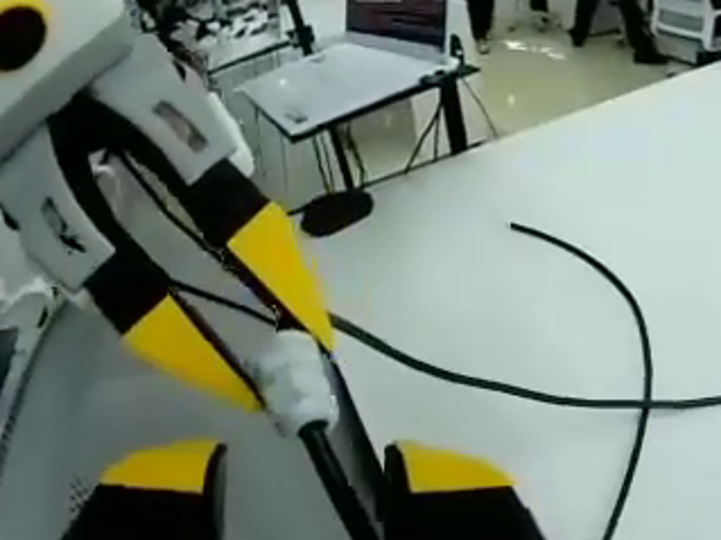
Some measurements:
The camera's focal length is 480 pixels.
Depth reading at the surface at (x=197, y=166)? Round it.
Roughly 14 cm from the viewpoint.
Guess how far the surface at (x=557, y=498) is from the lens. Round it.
29 cm or so.
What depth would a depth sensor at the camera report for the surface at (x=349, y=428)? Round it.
The depth is 39 cm.
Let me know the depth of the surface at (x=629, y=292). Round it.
Roughly 41 cm from the viewpoint.
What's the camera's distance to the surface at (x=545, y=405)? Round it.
That's 35 cm.
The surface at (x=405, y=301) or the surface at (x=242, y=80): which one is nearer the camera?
It looks like the surface at (x=405, y=301) is nearer.
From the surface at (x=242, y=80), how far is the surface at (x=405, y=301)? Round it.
About 103 cm apart.
